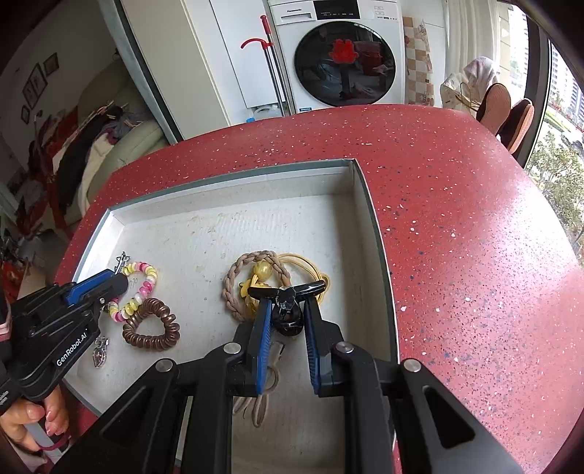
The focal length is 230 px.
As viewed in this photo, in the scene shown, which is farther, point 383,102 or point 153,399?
point 383,102

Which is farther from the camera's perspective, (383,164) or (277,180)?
(383,164)

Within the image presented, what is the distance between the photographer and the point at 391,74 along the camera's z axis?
29.69 inches

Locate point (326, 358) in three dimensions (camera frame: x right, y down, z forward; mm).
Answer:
(14, 38, 70)

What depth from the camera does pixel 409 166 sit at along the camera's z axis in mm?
194

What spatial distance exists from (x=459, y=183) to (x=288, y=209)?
0.577 ft

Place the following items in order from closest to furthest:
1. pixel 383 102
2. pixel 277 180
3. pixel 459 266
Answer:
1. pixel 459 266
2. pixel 277 180
3. pixel 383 102

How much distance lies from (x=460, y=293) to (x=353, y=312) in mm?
80

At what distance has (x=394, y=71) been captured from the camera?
2.410ft

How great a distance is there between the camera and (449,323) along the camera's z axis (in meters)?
0.111

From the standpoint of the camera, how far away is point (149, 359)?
0.133 meters

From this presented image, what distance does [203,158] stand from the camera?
28.4cm

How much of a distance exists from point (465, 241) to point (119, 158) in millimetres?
1019

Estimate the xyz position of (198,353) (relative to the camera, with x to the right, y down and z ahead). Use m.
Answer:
(-0.058, 0.070, 0.131)

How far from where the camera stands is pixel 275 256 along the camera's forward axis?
14.8cm

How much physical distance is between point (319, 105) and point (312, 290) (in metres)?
1.162

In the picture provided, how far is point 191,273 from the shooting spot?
16.9 cm

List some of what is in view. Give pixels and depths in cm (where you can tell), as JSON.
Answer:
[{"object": "beige looped tie", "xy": [262, 398]}, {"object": "red counter", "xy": [474, 256], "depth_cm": 12.9}, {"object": "black hair clip", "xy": [289, 309], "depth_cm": 11.2}, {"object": "heart-shaped pendant clip", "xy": [99, 355]}, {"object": "yellow bead", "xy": [262, 270], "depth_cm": 14.4}]
